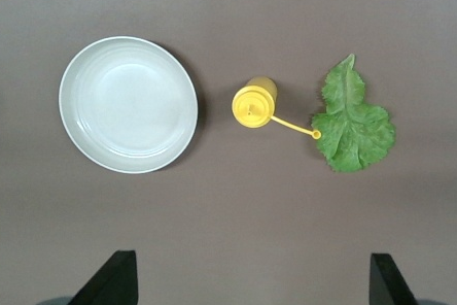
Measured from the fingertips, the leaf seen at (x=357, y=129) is 0.431 m away.
